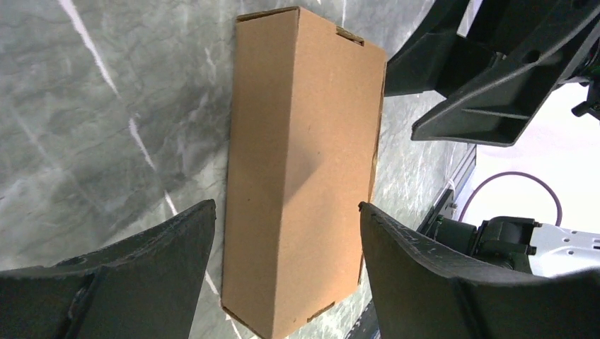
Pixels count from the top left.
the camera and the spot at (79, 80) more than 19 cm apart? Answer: no
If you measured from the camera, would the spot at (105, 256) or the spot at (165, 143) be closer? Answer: the spot at (105, 256)
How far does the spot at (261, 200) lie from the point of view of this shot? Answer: 16.7 cm
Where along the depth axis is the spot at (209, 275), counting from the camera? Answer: 19.4 cm
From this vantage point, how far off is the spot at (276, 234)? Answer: 16.5 cm
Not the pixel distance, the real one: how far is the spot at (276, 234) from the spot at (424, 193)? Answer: 38.1 cm
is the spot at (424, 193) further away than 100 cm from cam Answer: no
